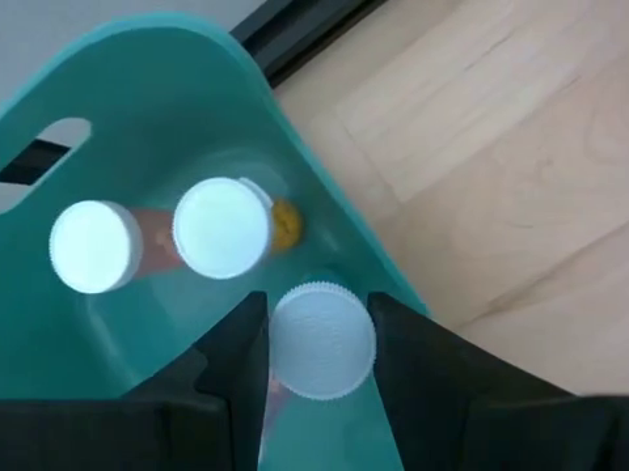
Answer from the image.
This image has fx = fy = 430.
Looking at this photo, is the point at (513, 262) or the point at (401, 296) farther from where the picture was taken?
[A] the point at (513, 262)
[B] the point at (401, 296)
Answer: [A]
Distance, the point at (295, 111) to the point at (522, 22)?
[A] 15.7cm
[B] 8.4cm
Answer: [B]
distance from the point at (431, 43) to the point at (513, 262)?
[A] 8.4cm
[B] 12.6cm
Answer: [A]
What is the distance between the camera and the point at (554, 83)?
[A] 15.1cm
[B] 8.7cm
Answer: [A]
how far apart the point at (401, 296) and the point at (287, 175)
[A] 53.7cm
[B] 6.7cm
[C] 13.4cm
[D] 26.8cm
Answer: [B]
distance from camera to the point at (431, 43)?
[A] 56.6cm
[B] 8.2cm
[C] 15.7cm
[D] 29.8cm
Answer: [C]
